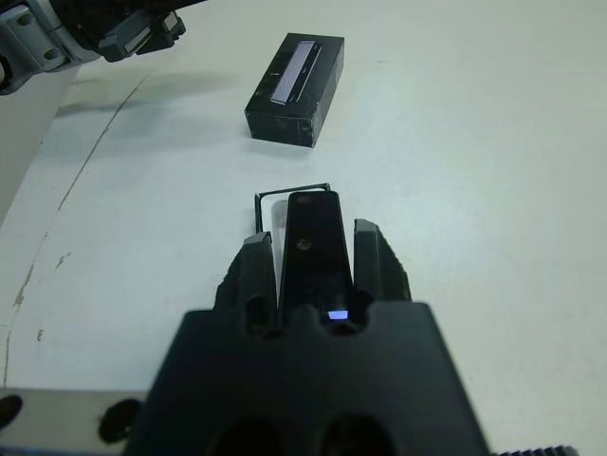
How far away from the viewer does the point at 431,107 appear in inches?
9.36

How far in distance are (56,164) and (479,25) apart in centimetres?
42.9

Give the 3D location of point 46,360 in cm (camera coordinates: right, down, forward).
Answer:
(-15.7, 6.9, 16.2)

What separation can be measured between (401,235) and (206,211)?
13.8 centimetres

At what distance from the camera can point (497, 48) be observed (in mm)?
269

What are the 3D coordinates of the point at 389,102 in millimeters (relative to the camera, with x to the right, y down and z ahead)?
(66, -123, 244)

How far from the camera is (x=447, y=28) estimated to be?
290 mm

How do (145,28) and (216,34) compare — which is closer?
(145,28)

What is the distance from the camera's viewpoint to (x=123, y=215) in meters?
0.21

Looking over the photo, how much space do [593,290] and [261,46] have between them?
0.35 metres

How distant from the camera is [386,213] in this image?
194 millimetres

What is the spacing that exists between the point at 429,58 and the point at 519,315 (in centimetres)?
24.5

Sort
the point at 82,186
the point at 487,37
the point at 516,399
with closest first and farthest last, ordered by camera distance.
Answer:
the point at 516,399 → the point at 82,186 → the point at 487,37

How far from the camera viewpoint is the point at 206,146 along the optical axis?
234mm

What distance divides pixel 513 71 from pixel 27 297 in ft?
1.39

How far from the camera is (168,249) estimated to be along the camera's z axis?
0.626 feet

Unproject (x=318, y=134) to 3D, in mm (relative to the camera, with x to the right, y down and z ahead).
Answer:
(4, -89, 228)

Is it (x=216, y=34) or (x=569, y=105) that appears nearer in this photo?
(x=569, y=105)

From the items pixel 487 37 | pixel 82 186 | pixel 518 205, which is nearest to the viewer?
pixel 518 205

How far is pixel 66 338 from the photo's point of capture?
0.17 metres

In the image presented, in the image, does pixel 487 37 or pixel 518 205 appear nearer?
pixel 518 205

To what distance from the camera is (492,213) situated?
188 mm

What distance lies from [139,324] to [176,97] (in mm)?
214
